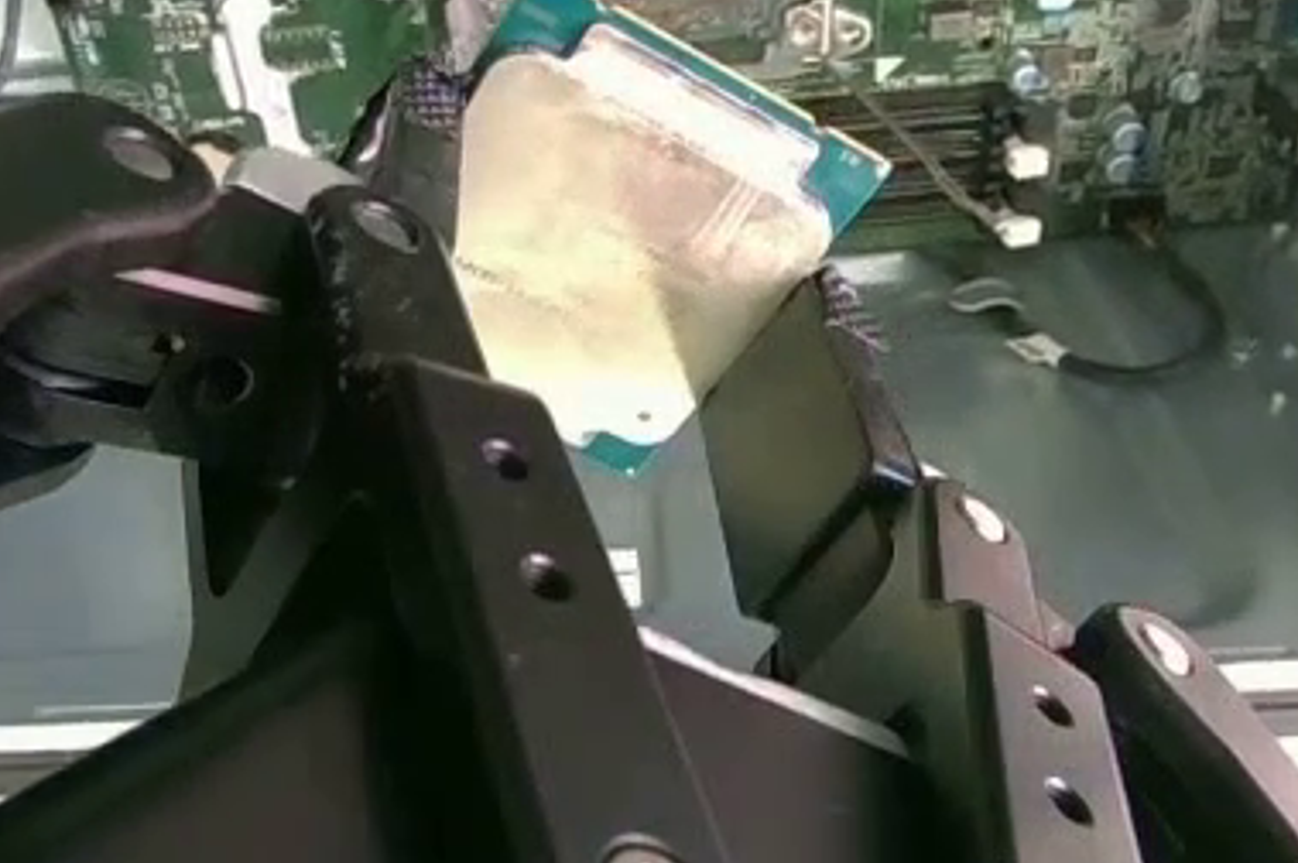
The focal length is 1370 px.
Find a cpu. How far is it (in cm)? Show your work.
Position in the image: (631, 238)
Endpoints: (461, 141), (761, 321)
Size in the image = sqrt((761 - 461)^2 + (321 - 141)^2) = 350 px
Real size: about 3.9 cm
Depth = focal length * real size / size in the image = 1370 * 3.9 / 350 = 15.3 cm
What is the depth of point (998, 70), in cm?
32.7
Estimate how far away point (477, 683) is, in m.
0.07
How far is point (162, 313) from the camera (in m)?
0.10
